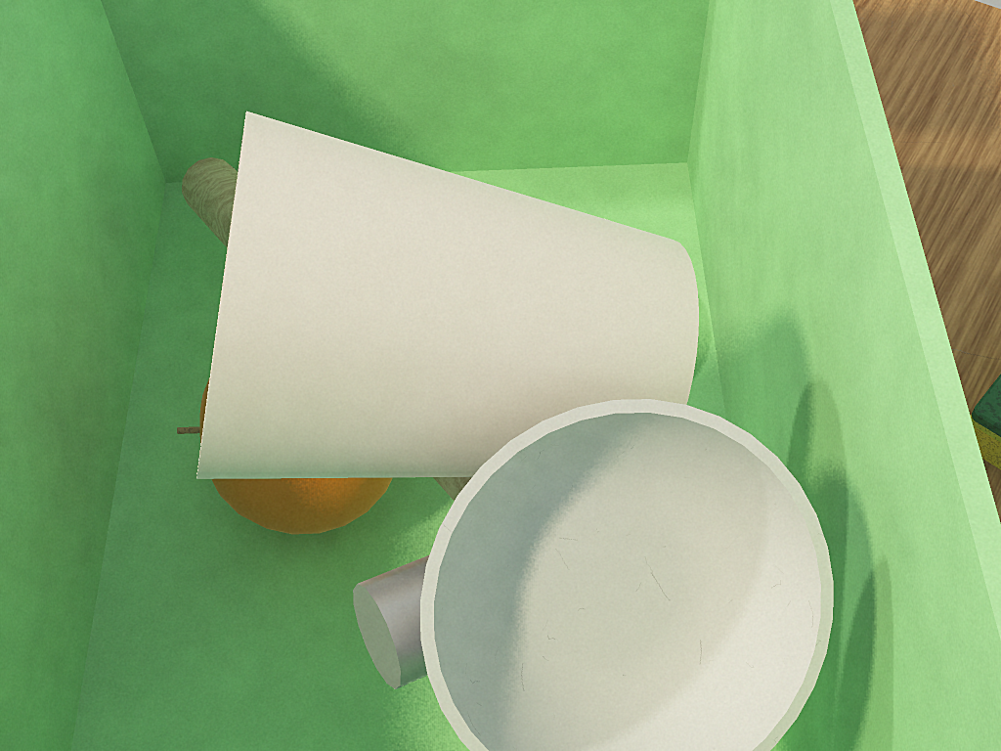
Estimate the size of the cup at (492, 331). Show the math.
Physical size: about 11.4 cm
Opposite edges: (221, 295), (695, 359)
Apparent size = sqrt((695 - 221)^2 + (359 - 295)^2) = 478 px
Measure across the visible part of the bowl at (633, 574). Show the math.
Physical size: about 9.3 cm
Opposite edges: (424, 574), (831, 574)
Apparent size = 831 - 424 = 407 px
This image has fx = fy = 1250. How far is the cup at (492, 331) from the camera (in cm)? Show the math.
Depth = focal length * physical size / apparent size = 1250 * 11.4 / 478 = 29.8 cm
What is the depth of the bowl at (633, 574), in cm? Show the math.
Depth = focal length * physical size / apparent size = 1250 * 9.3 / 407 = 28.6 cm
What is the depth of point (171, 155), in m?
0.582
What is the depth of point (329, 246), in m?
0.275
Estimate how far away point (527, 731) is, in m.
0.292
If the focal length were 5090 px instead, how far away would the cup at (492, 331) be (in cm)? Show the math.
Depth = focal length * physical size / apparent size = 5090 * 11.4 / 478 = 121.4 cm
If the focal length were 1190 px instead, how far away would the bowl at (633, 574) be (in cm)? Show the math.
Depth = focal length * physical size / apparent size = 1190 * 9.3 / 407 = 27.2 cm
